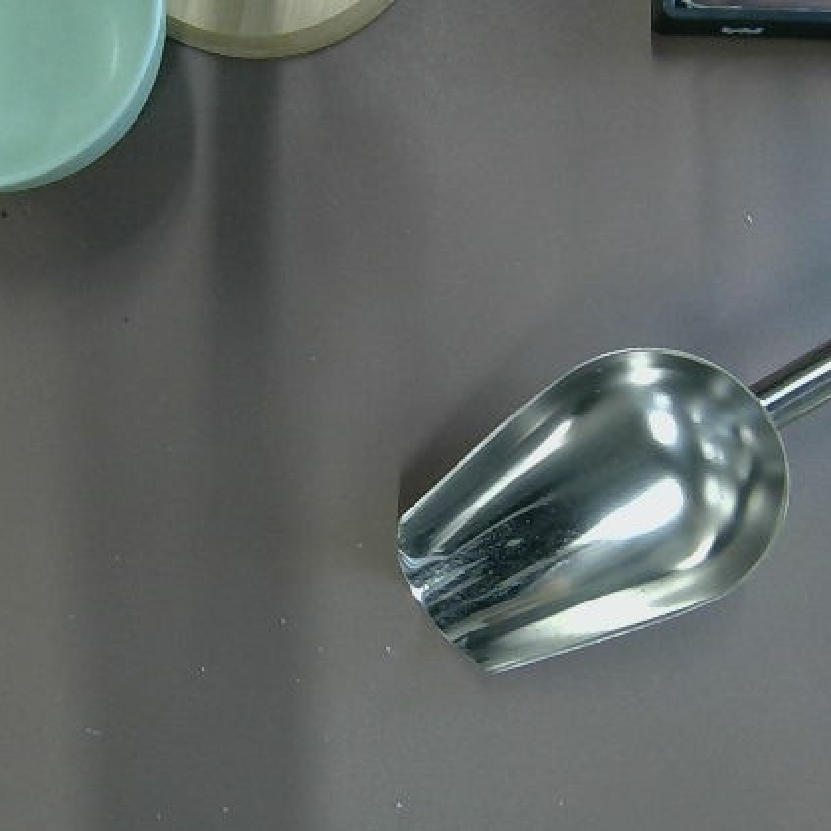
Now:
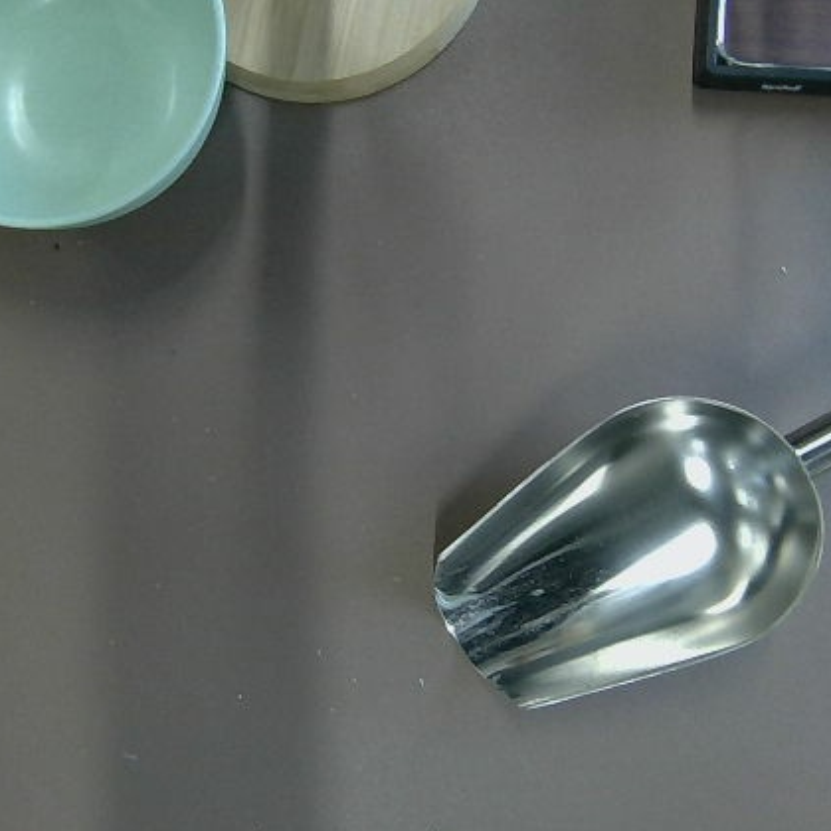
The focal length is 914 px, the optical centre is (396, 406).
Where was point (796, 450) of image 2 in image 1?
[761, 400]
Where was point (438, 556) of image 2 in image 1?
[400, 519]
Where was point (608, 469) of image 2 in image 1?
[572, 425]
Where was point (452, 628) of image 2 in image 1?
[417, 592]
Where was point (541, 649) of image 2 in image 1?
[507, 611]
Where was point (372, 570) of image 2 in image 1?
[335, 537]
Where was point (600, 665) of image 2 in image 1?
[567, 626]
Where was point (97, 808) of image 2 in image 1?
[62, 785]
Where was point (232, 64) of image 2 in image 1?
[176, 19]
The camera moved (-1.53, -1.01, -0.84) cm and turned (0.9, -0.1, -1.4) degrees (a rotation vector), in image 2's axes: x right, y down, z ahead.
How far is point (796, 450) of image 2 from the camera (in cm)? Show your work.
Same point in image 1: (761, 400)
Lens distortion: small
With the camera's turn undone = (761, 400) rotated by (-0.9, 0.1, 1.4) degrees = (763, 423)
Parallax in x = 763 - 796 = -33 px
Pixels from centre = 763 - 396 = 367 px
Depth = (focal length · move right - pixels from centre · move ahead) / parallax = (914 · (-1.53) - 367 · (-0.84)) / (-33) = (-1398.42 - (-308.28)) / (-33) = -1090.14 / (-33) = 33.0 cm
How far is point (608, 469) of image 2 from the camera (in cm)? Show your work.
Same point in image 1: (572, 425)
Lens distortion: small
With the camera's turn undone = (572, 425) rotated by (-0.9, 0.1, 1.4) degrees = (573, 444)
Parallax in x = 573 - 608 = -35 px
Pixels from centre = 573 - 396 = 177 px
Depth = (focal length · move right - pixels from centre · move ahead) / parallax = (914 · (-1.53) - 177 · (-0.84)) / (-35) = (-1398.42 - (-148.68)) / (-35) = -1249.74 / (-35) = 35.7 cm
